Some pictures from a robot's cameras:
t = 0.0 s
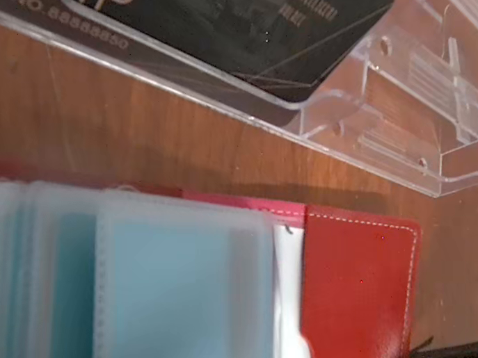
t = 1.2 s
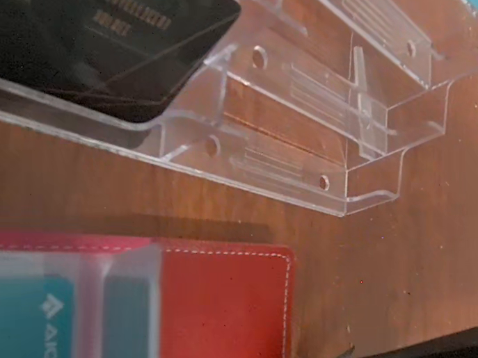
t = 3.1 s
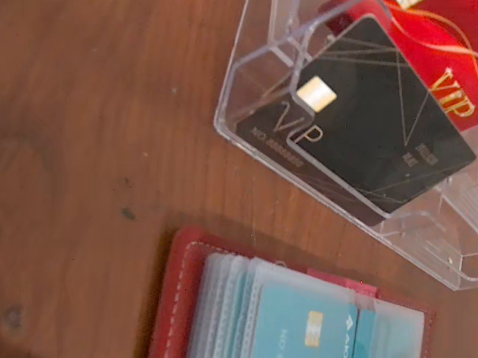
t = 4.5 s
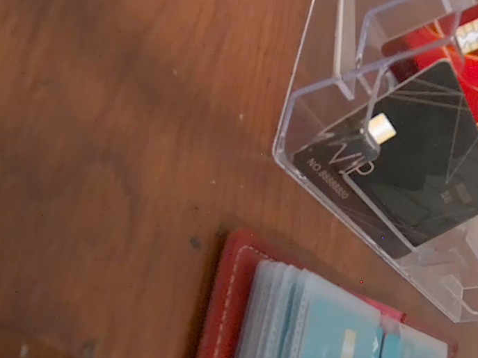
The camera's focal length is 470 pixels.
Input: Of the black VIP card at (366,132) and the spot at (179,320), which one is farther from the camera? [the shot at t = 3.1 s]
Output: The black VIP card at (366,132)
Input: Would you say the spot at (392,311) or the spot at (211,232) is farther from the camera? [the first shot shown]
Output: The spot at (392,311)
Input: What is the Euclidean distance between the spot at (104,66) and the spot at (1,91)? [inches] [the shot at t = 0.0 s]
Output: 1.0in
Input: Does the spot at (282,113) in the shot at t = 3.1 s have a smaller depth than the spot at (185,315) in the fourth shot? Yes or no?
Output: No
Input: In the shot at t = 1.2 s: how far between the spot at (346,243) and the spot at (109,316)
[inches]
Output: 5.1in
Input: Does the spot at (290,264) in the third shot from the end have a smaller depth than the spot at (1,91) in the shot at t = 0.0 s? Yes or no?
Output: No
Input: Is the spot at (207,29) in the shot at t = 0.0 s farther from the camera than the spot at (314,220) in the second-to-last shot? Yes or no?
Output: No
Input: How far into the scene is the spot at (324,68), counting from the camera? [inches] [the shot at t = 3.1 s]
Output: 5.5in
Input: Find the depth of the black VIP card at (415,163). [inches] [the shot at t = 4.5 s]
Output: 6.1in
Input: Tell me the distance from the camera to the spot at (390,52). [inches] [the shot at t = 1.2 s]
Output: 6.9in
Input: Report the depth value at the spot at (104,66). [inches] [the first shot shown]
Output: 5.3in
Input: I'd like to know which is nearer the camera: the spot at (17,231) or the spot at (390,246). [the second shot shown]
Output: The spot at (17,231)
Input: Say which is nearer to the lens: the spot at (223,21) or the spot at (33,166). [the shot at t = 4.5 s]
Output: The spot at (33,166)
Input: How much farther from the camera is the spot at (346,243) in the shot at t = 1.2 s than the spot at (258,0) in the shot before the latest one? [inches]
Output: 2.0in
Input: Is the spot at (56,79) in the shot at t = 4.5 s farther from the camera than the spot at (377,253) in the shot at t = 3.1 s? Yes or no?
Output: No
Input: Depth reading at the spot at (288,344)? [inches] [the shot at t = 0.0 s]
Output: 5.6in
